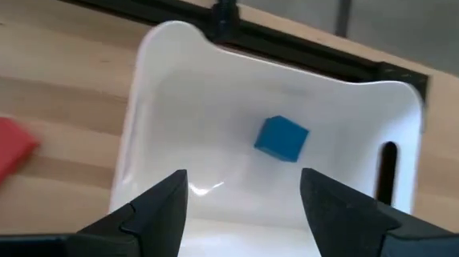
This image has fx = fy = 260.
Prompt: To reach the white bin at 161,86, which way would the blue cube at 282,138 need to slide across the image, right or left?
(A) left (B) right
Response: (A) left

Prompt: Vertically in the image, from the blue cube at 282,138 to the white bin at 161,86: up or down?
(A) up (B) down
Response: (A) up

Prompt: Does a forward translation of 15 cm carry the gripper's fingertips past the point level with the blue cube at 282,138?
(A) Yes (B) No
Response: (A) Yes

